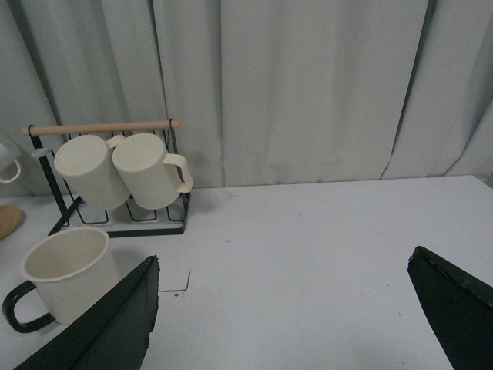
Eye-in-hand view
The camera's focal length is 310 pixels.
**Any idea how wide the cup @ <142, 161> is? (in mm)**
85 mm or so.

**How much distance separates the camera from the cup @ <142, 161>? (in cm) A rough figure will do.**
The camera is 42 cm from the cup @ <142, 161>.

